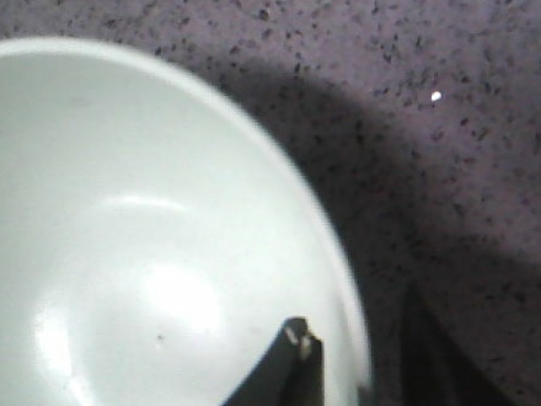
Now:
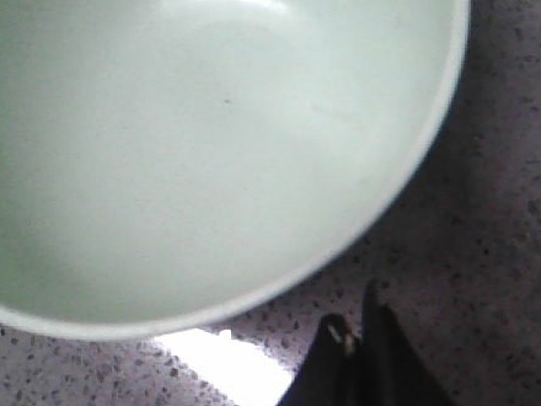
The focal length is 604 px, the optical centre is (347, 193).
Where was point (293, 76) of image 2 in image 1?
[222, 306]
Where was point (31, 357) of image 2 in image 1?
out of view
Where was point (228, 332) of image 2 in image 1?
out of view
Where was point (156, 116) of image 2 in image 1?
[89, 374]
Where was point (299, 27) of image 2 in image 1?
[217, 251]
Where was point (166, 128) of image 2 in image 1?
[102, 386]
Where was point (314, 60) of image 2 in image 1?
[240, 287]
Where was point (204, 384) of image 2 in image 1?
out of view
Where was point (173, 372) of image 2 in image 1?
out of view
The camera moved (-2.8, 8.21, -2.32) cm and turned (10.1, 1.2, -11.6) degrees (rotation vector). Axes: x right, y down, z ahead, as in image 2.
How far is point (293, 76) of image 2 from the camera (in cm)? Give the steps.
Match in image 1: (222, 306)
Lens distortion: small
Without the rotation = (222, 306) rotated by (-10.1, -1.2, 11.6) degrees = (170, 390)
Disparity in y = 390 - 76 = 314 px
Pixels from centre = 390 - 193 = 197 px
Depth = (focal length * move down - pixels from centre * move ahead) / disparity = (604 * 8.21 - 197 * (-2.32)) / 314 = (4958.84 - (-457.04)) / 314 = 5415.88 / 314 = 17.2 cm
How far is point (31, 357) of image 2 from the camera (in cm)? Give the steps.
Match in image 1: out of view, so can't triangulate
Depth: about 16.5 cm
